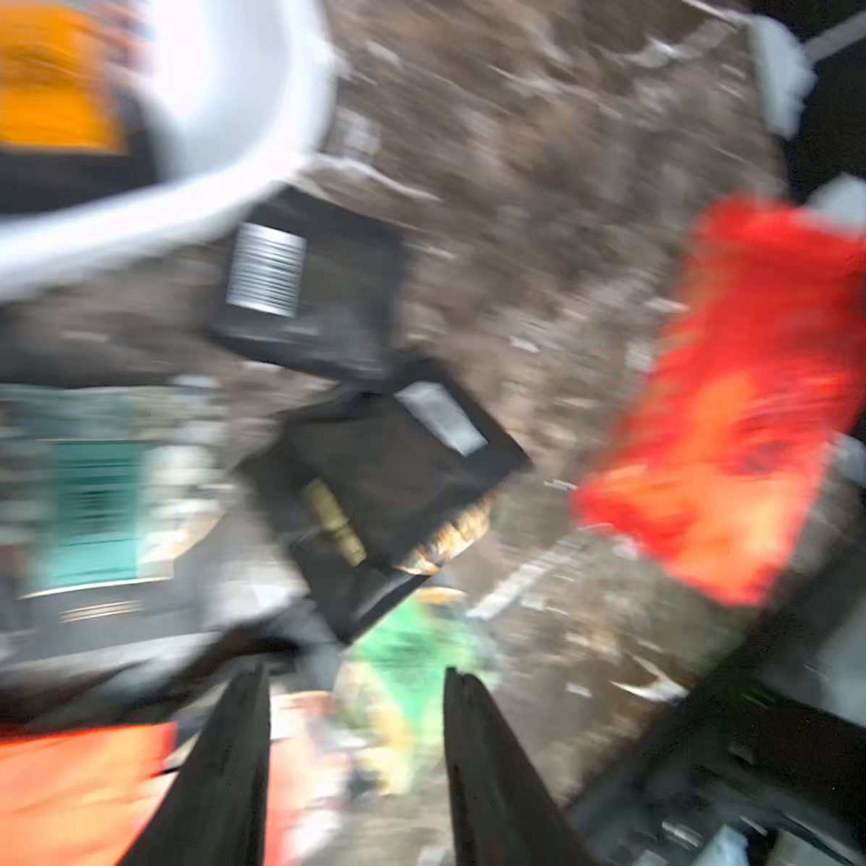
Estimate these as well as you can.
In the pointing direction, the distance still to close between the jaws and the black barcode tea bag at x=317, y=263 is 16.1 cm.
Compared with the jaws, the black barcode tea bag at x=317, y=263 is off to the left.
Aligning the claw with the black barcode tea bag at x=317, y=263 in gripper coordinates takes 2.4 cm to the left and 4.9 cm up.
